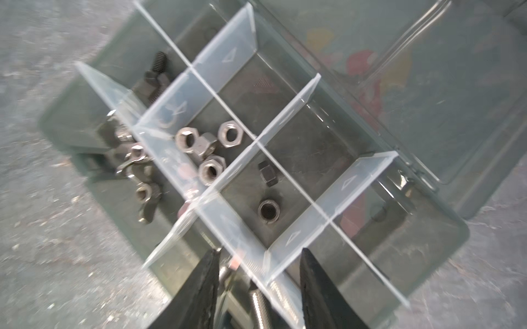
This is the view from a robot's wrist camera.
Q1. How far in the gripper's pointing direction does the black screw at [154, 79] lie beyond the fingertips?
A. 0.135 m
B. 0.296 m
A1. A.

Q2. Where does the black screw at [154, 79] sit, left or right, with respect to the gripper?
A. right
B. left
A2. B.

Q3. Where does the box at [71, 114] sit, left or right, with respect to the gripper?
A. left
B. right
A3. A.

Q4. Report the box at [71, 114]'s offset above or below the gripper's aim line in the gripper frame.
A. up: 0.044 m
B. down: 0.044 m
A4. A.

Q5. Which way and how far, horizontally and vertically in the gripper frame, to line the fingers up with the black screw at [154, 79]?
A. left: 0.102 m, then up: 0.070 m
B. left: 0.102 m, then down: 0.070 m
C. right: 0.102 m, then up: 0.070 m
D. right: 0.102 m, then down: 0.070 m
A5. A.

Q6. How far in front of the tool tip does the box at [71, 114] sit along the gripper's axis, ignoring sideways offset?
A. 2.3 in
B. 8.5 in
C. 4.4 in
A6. C.

